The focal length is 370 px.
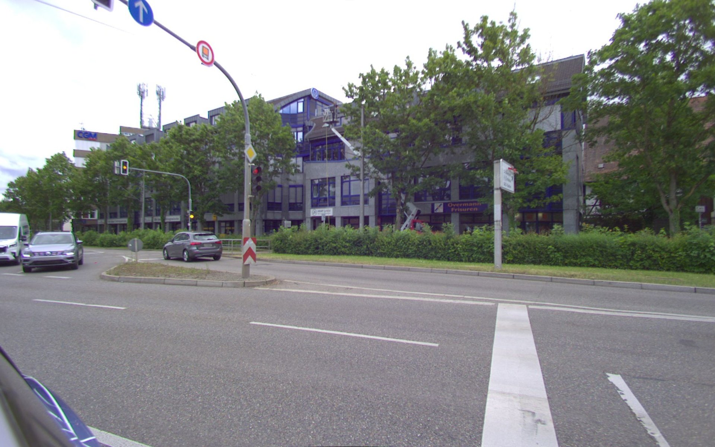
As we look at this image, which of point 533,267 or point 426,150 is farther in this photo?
point 426,150

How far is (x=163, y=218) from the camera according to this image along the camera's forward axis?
147 ft

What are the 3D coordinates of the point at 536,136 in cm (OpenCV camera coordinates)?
(1003, -456, 2021)

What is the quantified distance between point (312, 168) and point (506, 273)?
27958mm

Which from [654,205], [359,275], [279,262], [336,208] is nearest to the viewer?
[359,275]

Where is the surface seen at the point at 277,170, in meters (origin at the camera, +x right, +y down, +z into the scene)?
(-7.37, -4.98, 37.02)

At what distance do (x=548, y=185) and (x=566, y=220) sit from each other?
17.1 ft

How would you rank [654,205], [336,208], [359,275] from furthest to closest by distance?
1. [336,208]
2. [654,205]
3. [359,275]

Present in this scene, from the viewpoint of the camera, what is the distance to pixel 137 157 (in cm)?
4862

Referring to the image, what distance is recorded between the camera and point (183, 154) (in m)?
38.4

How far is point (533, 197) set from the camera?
21.8 metres

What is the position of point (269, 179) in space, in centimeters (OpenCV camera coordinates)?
(-826, -409, 3694)

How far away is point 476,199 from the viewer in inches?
1081

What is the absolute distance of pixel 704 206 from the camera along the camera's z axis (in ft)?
67.1

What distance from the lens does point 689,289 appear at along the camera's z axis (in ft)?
28.3

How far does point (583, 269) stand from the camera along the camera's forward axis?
12.2 meters

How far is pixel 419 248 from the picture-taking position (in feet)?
60.7

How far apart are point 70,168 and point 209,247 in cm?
6172

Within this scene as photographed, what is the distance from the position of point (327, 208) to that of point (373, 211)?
5.09m

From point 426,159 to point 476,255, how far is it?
1123 cm

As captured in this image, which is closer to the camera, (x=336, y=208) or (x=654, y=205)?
(x=654, y=205)

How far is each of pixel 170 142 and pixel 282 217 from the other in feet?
46.6
